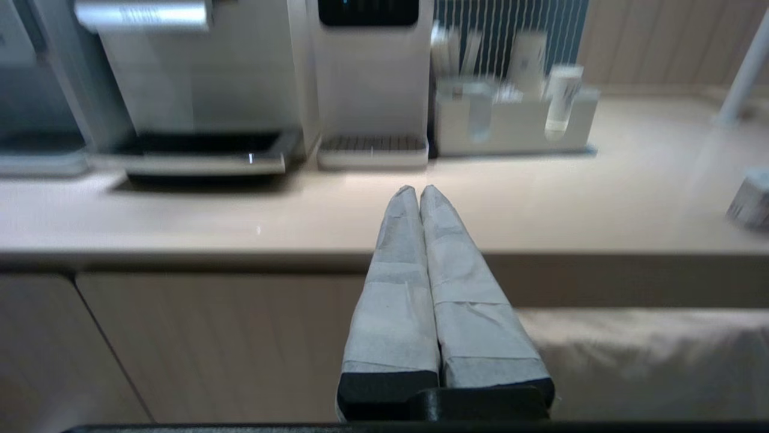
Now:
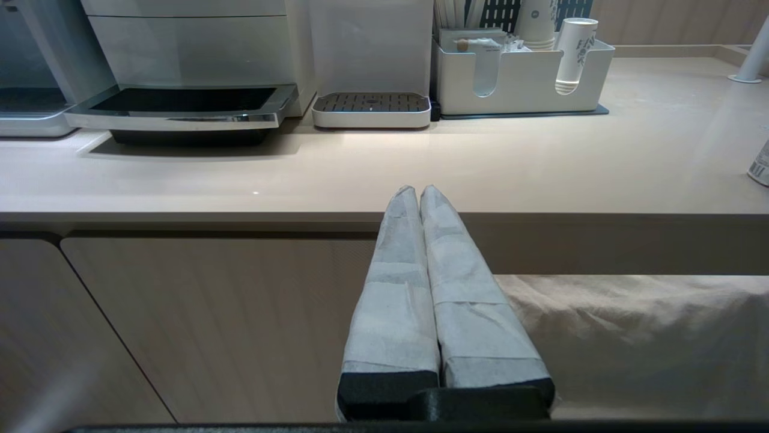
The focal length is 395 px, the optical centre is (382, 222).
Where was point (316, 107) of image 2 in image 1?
[320, 146]
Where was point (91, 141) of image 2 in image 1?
[106, 180]
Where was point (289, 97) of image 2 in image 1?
[294, 140]
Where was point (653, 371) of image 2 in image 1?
[653, 406]
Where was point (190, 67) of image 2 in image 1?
[202, 111]
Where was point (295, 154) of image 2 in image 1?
[300, 194]
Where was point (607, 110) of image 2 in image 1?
[595, 151]
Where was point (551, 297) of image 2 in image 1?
[548, 331]
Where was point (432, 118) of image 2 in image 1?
[430, 157]
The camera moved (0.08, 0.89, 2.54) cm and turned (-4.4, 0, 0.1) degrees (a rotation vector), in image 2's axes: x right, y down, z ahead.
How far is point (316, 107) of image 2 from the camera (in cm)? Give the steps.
Match in image 1: (320, 146)
Lens distortion: small
With the camera's turn undone = (320, 146) rotated by (4.4, 0, -0.1) degrees = (319, 114)
Disparity in y = 114 - 107 = 7 px, too small to triangulate
Depth ≈ 62.2 cm
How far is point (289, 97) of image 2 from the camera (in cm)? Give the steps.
Match in image 1: (294, 140)
Lens distortion: small
With the camera's turn undone = (294, 140) rotated by (4.4, 0, -0.1) degrees = (292, 108)
Disparity in y = 108 - 97 = 11 px
Pixels from centre = 108 - 222 = -114 px
Depth = (focal length * move down - pixels from centre * move ahead) / disparity = (395 * 0.89 - (-114) * 2.54) / 11 = (351.55 - (-289.56)) / 11 = 641.11 / 11 = 58.3 cm
